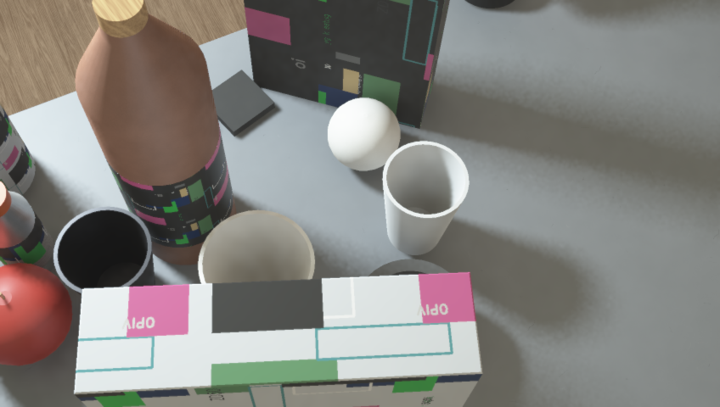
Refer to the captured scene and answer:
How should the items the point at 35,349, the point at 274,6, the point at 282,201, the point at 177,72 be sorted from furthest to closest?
the point at 282,201 → the point at 274,6 → the point at 35,349 → the point at 177,72

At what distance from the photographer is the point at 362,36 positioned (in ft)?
2.48

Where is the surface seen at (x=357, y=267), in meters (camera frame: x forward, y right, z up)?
(0.795, -0.003, -0.057)

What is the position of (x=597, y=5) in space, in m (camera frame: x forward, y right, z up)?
(0.934, 0.249, 0.208)

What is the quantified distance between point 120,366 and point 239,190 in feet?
1.26

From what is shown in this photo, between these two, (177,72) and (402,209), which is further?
(402,209)

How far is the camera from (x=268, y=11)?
0.76 metres

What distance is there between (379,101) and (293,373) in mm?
426

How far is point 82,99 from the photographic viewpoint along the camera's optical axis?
0.58 m

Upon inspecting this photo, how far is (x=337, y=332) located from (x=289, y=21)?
377 mm

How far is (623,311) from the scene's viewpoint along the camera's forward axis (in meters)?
0.79

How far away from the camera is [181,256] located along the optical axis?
772 millimetres

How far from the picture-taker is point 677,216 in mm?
830

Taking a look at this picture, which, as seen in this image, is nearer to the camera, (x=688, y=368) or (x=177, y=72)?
(x=177, y=72)

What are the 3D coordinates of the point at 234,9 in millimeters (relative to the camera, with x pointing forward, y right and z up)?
(2062, -290, 449)

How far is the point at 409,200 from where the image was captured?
0.81 meters

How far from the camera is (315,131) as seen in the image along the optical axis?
0.85 m

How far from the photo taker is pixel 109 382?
0.45m

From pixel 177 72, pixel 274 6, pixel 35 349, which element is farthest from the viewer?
pixel 274 6

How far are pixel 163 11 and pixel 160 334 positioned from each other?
1.71 metres

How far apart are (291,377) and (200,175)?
251 millimetres

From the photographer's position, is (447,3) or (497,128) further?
(497,128)

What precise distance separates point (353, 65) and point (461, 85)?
0.453 ft
